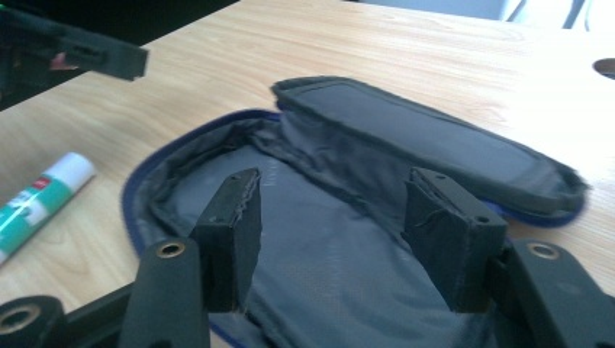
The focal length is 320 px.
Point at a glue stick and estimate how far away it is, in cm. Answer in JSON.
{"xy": [39, 200], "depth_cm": 22.5}
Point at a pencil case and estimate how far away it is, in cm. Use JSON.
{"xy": [344, 293], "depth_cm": 16.6}
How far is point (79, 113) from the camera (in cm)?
34.5
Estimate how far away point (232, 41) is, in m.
0.443
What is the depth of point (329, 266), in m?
0.178
